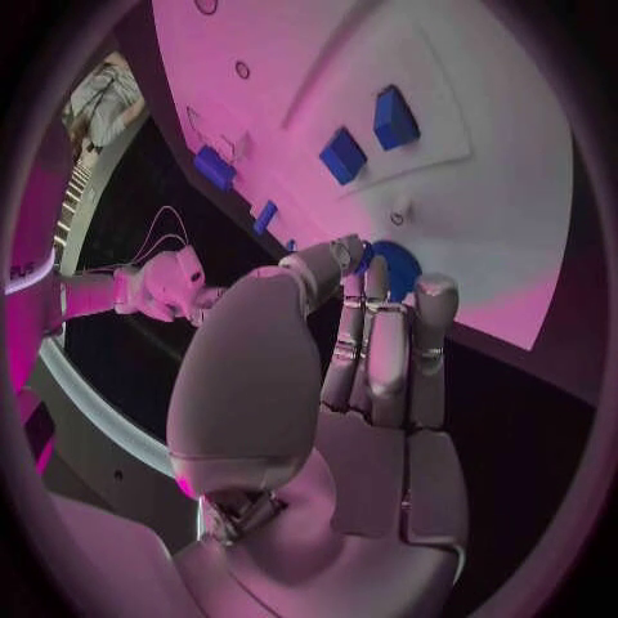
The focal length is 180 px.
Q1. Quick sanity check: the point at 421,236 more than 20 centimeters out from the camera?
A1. nope

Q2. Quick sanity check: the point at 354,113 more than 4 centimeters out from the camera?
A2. yep

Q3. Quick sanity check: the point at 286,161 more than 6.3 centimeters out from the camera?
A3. yep

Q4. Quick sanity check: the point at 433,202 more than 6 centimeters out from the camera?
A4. yep

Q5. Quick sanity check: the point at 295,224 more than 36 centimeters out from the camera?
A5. nope

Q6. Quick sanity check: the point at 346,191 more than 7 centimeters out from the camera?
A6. yep

